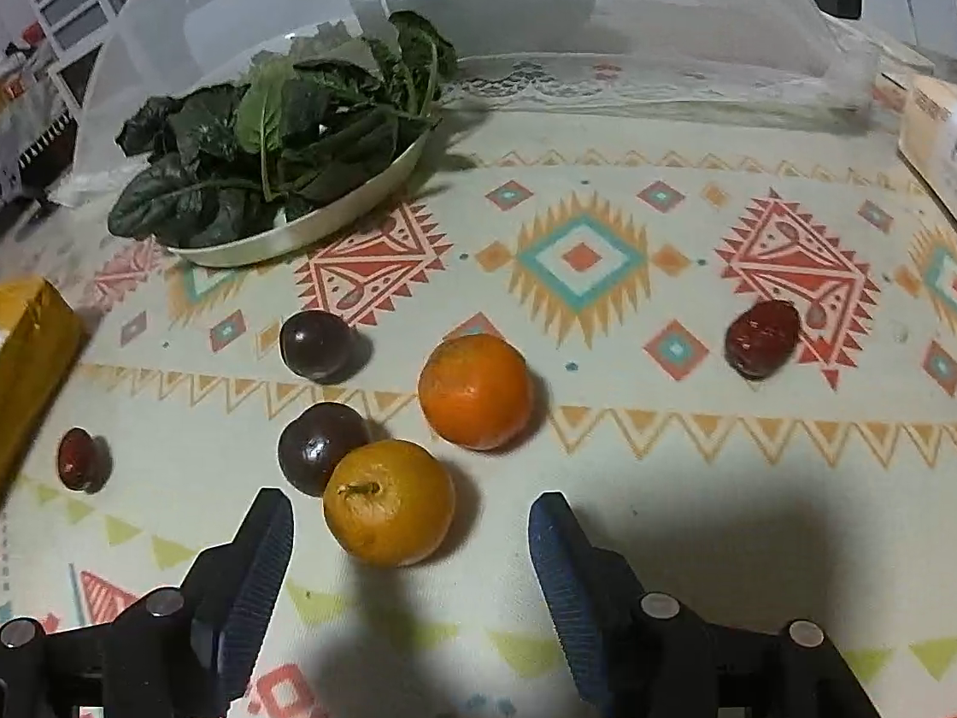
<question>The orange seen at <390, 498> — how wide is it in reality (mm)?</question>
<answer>Looks like 32mm.</answer>
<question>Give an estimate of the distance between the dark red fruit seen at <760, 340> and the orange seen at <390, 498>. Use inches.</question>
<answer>Approximately 4.6in.</answer>
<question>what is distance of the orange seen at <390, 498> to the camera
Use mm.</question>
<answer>It's about 121mm away.</answer>
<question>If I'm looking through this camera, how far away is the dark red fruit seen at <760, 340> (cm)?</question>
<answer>About 13.1cm from the camera.</answer>
